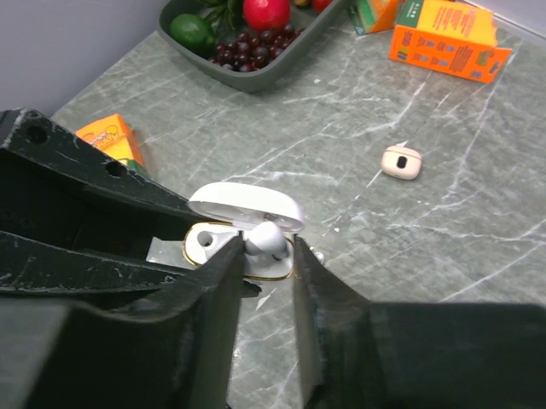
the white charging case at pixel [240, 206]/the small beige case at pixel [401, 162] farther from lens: the small beige case
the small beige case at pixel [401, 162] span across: 54 millimetres
